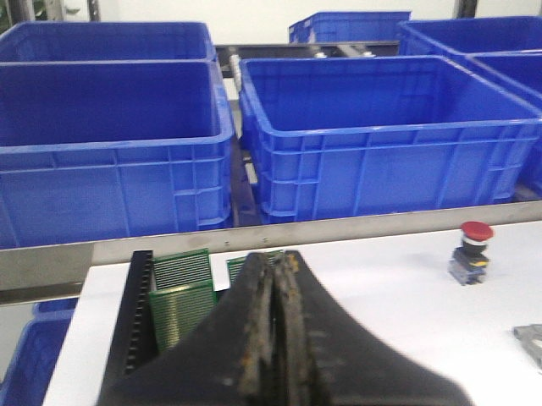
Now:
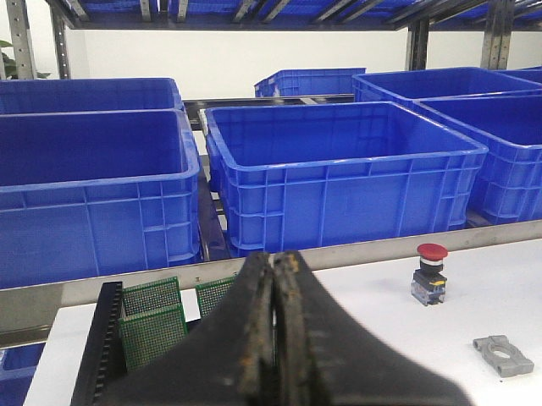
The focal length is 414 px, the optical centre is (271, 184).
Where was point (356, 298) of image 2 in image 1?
[389, 272]
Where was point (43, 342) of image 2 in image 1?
[76, 298]
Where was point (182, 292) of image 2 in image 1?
[212, 257]
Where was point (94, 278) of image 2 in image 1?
[124, 239]
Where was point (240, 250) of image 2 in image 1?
[271, 217]
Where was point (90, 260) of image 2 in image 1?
[120, 221]
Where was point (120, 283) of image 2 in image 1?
[151, 252]
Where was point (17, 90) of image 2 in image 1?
[46, 32]
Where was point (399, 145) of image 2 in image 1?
[446, 105]
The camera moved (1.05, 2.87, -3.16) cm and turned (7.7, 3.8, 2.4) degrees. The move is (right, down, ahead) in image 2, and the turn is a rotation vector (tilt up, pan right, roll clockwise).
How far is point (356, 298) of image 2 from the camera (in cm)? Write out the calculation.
Same point in image 1: (389, 272)
Lens distortion: small
Without the rotation = (389, 272) rotated by (-7.7, -3.8, -2.4) degrees = (368, 326)
Parallax in y = 326 - 298 = 28 px
Pixels from centre = 326 - 184 = 142 px
Depth = (focal length * move down - pixels from centre * move ahead) / parallax = (414 * 2.87 - 142 * (-3.16)) / 28 = (1188.18 - (-448.72)) / 28 = 1636.9 / 28 = 58.5 cm
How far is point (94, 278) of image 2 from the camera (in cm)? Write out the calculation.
Same point in image 1: (124, 239)
Lens distortion: small
Without the rotation = (124, 239) rotated by (-7.7, -3.8, -2.4) degrees = (91, 306)
Parallax in y = 306 - 278 = 28 px
Pixels from centre = 306 - 184 = 122 px
Depth = (focal length * move down - pixels from centre * move ahead) / parallax = (414 * 2.87 - 122 * (-3.16)) / 28 = (1188.18 - (-385.52)) / 28 = 1573.7 / 28 = 56.2 cm
